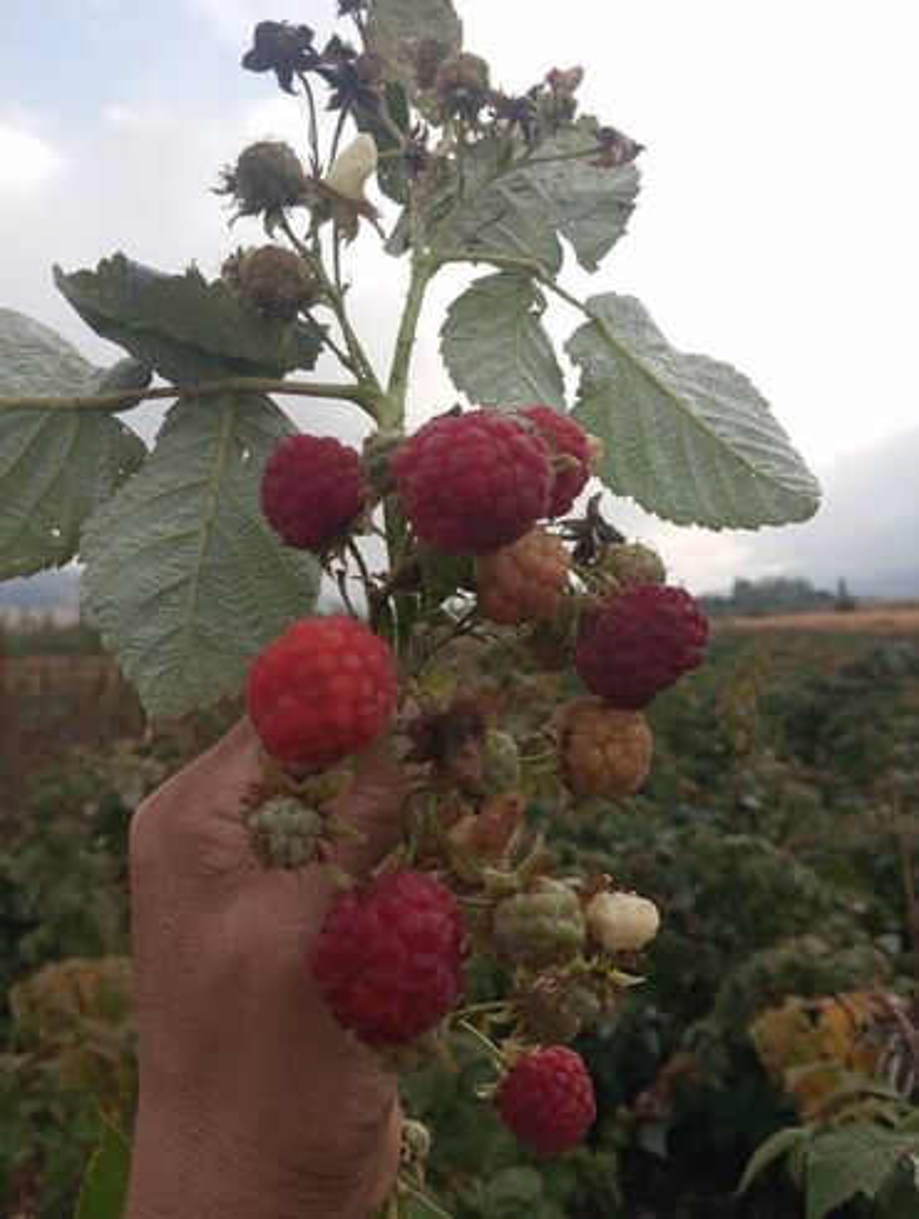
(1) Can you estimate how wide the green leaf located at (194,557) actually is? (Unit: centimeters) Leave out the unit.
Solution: 3.5
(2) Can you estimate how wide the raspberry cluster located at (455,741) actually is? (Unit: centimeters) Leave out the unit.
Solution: 4.9
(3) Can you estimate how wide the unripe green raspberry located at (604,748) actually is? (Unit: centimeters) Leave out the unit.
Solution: 1.3
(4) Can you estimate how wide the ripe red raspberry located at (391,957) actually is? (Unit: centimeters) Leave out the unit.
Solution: 1.8
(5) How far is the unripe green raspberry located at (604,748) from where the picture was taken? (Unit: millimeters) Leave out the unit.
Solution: 297
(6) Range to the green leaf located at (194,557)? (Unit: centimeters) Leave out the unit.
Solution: 32.9
